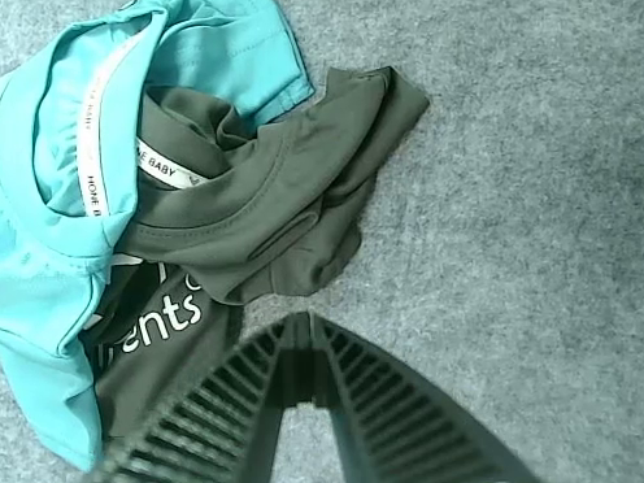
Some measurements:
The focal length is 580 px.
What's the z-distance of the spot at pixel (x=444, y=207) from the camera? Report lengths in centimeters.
28.2cm
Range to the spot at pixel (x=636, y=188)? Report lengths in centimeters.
25.8cm
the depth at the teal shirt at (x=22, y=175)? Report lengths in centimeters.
27.1cm
